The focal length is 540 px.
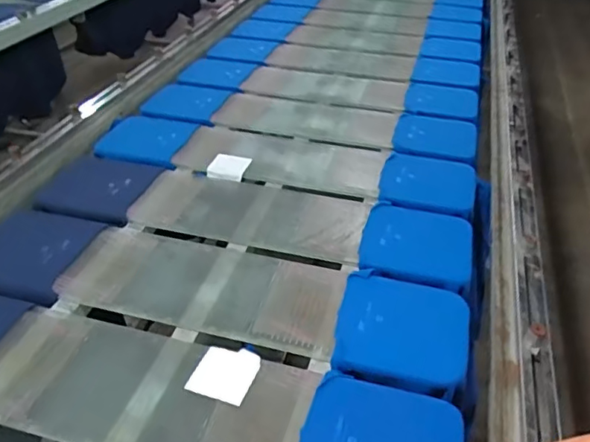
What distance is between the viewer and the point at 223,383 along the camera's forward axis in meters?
0.792

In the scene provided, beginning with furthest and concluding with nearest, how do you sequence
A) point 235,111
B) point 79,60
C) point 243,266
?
point 79,60 > point 235,111 > point 243,266

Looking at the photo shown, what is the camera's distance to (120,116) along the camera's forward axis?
1.487m

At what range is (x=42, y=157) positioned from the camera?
1273 mm

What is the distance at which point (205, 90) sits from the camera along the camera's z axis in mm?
1649

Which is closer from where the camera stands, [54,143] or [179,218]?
[179,218]

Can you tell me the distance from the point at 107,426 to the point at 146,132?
0.832 meters

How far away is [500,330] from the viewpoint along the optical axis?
0.886 meters

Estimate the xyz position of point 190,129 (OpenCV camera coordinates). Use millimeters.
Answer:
(-269, -237, 1397)

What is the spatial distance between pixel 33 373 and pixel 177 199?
0.488 metres

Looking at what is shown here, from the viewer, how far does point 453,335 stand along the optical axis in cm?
88.0

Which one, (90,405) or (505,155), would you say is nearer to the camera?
(90,405)

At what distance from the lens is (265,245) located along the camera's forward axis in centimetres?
106.4

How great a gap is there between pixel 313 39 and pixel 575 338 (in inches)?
57.35

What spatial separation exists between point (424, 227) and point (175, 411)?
2.020 feet

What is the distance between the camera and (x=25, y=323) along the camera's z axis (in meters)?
0.888

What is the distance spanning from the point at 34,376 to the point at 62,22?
2.081 m

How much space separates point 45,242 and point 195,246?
11.23 inches

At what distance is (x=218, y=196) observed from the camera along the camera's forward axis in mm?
1195

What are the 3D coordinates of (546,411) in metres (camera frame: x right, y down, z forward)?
(0.354, 0.268, 0.764)

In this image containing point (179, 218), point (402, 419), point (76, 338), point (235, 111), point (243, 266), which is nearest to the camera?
point (402, 419)

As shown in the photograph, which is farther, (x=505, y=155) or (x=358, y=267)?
(x=505, y=155)

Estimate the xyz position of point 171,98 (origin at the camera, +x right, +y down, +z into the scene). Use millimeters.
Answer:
(-361, -359, 1589)
